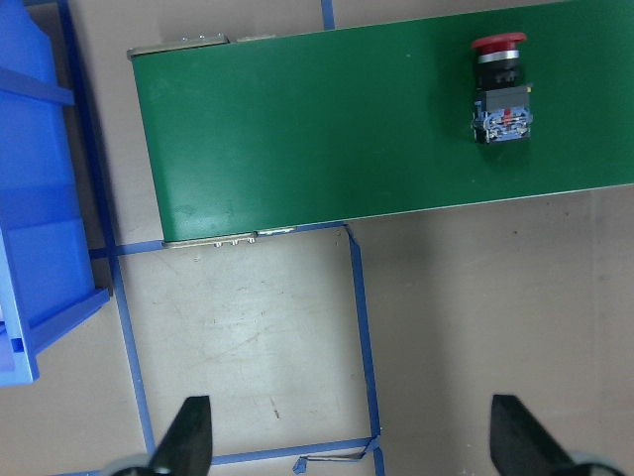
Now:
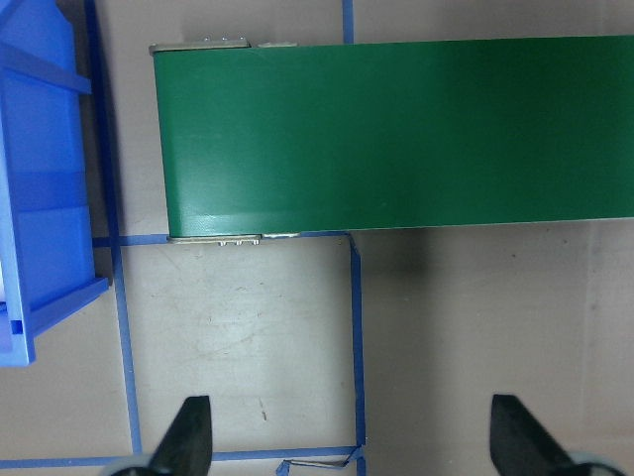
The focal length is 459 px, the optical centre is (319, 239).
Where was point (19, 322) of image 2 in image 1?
[19, 340]
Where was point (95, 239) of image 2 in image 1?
[92, 251]
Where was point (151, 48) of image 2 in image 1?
[128, 52]
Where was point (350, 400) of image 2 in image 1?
[361, 391]
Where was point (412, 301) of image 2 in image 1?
[416, 287]
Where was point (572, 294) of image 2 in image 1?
[578, 266]
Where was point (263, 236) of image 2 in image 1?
[258, 233]
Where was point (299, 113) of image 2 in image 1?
[284, 106]
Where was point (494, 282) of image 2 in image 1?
[498, 261]
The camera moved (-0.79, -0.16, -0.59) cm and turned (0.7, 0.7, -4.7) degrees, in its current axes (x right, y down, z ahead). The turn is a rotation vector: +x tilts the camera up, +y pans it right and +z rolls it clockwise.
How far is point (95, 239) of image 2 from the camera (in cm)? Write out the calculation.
In image 1: (92, 251)
Lens distortion: small
Without the rotation = (92, 251) rotated by (-0.7, -0.7, 4.7) degrees = (84, 238)
Parallax in x = 84 − 95 = -11 px
Pixels from centre = 84 − 319 = -235 px
Depth = (focal length × move right − pixels from centre × move ahead) / parallax = (459 × (-0.79) − (-235) × (-0.59)) / (-11) = (-362.61 − 138.65) / (-11) = -501.26 / (-11) = 45.6 cm
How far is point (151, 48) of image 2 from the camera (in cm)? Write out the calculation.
In image 1: (128, 52)
Lens distortion: small
Without the rotation = (128, 52) rotated by (-0.7, -0.7, 4.7) degrees = (138, 42)
Parallax in x = 138 − 151 = -13 px
Pixels from centre = 138 − 319 = -181 px
Depth = (focal length × move right − pixels from centre × move ahead) / parallax = (459 × (-0.79) − (-181) × (-0.59)) / (-13) = (-362.61 − 106.79) / (-13) = -469.4 / (-13) = 36.1 cm
